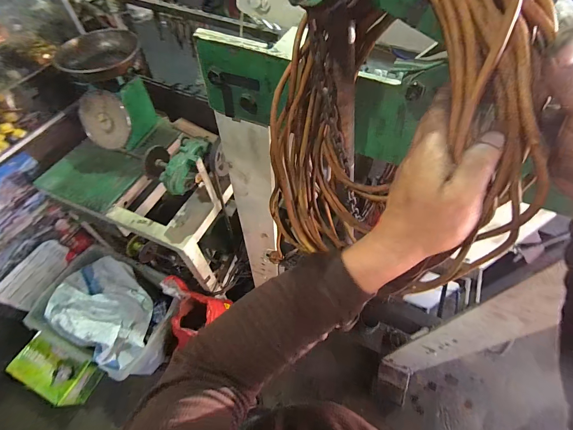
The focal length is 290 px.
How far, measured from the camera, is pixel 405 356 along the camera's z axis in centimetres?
124.1

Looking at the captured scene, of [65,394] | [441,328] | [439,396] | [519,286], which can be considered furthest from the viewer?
[439,396]

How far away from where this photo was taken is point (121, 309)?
1.088m

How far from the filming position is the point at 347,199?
0.493 m

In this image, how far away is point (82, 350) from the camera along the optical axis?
1.093m

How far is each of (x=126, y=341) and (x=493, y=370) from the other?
5.128 feet

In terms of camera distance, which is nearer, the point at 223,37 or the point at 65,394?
the point at 223,37

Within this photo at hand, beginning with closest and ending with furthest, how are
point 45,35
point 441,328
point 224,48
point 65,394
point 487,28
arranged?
point 487,28 < point 224,48 < point 441,328 < point 45,35 < point 65,394

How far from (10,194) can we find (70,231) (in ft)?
0.847

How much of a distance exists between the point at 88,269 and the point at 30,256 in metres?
0.190

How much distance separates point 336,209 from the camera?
1.627ft

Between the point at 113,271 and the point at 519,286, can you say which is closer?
the point at 519,286

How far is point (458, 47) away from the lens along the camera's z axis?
0.744 ft

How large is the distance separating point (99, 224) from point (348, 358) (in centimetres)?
117.6

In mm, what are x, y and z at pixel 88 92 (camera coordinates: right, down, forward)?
(-632, -391, 928)

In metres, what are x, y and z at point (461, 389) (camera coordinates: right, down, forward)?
(0.767, 0.763, 1.276)

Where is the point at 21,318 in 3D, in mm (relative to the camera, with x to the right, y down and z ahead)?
(-978, 384, 1074)

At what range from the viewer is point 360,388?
1.233m

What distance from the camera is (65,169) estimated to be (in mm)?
934

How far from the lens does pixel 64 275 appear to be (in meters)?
1.164

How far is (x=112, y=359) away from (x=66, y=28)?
1166 mm

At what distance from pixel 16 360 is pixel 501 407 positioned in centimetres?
191.2
